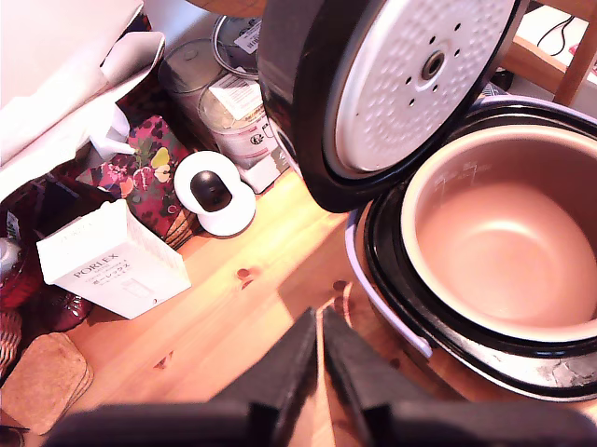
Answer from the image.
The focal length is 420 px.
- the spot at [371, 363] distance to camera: 0.09 m
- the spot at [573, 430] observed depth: 0.05 m
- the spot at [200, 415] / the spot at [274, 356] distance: 0.04 m
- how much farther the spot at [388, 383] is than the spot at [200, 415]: 0.03 m
